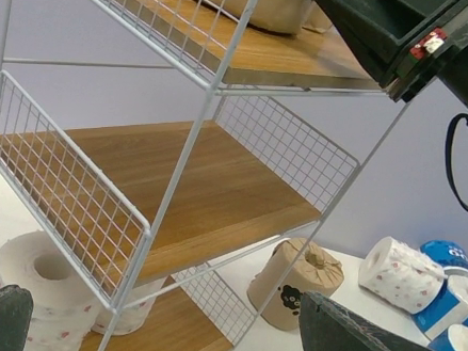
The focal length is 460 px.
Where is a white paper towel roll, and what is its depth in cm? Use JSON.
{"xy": [462, 344], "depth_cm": 70.8}
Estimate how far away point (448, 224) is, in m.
0.97
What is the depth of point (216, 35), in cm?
24.7
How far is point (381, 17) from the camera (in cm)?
27.0
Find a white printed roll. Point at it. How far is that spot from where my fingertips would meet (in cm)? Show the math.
Where the fingertips would meet: pixel (162, 298), depth: about 14.9 cm
White printed roll: pixel (402, 276), depth: about 85.2 cm
Forward = object depth - fingertip depth = 85.2 - 14.9 = 70.3 cm
Right of the fingertips: about 42.0 cm
Down from the fingertips: about 4.0 cm
Distance = sqrt(forward^2 + right^2 + down^2) = sqrt(70.3^2 + 42.0^2 + 4.0^2) = 82.0 cm
